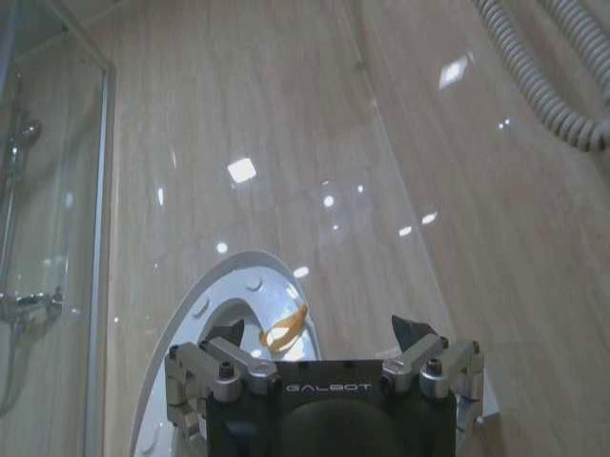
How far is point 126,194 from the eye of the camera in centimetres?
121.6

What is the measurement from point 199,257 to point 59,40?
929 millimetres

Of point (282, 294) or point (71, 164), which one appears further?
point (71, 164)

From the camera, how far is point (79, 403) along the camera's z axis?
0.890 m

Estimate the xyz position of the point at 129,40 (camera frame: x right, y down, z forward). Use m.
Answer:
(-0.896, -0.720, 1.498)

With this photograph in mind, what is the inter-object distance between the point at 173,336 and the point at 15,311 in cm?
55.1

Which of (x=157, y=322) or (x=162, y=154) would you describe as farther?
(x=162, y=154)

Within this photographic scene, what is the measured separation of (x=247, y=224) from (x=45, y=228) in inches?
25.78

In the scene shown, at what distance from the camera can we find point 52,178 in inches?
41.37

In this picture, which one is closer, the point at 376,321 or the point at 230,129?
the point at 376,321

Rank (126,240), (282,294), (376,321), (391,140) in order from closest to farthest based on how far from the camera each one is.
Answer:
(282,294) → (376,321) → (391,140) → (126,240)

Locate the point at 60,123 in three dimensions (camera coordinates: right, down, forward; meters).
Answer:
(-0.938, -0.315, 1.136)

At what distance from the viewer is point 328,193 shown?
37.23 inches

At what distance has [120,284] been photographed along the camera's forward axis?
1.089 metres

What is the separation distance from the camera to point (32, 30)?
1102mm

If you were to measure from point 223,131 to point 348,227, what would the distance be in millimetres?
617

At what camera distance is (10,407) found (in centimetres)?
76.4

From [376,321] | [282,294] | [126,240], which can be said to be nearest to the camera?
[282,294]

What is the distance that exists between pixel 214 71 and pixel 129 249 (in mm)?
645

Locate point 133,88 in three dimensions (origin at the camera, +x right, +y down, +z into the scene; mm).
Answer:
(-807, -504, 1389)

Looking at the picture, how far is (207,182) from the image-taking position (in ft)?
3.735

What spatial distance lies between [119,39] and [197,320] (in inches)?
55.99

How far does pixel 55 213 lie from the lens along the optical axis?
1027mm
